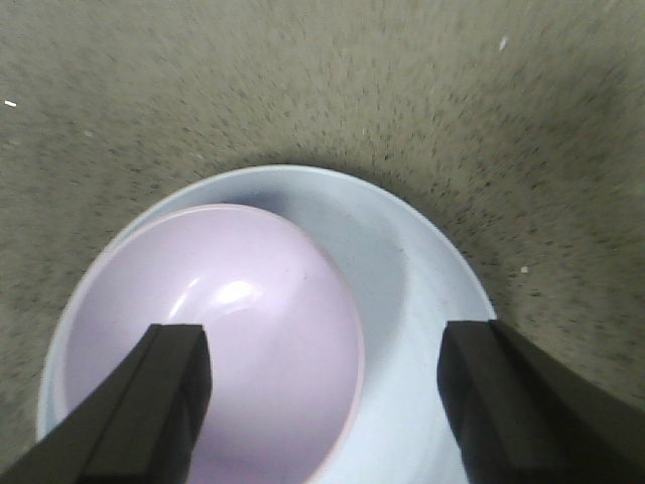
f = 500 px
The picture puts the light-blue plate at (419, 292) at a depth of 24.1cm.
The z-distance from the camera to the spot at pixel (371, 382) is 23.6cm.
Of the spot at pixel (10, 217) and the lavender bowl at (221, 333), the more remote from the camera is the spot at pixel (10, 217).
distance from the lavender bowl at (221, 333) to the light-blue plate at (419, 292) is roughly 10.0cm
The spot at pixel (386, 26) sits 31.4cm from the camera.
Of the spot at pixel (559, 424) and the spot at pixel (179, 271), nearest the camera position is the spot at pixel (559, 424).
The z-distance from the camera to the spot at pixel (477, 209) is 26.8cm.
